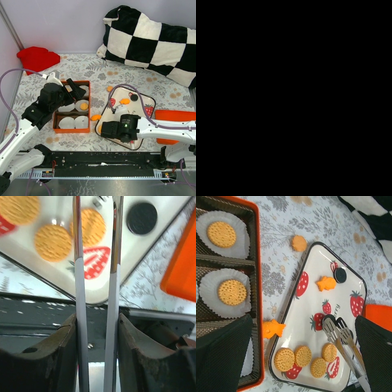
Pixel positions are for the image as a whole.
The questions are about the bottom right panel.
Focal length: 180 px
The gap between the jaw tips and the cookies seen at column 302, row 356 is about 28.2 cm.
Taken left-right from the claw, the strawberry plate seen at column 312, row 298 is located 1.7 cm to the right.
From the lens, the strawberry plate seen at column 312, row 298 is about 45.3 cm away.
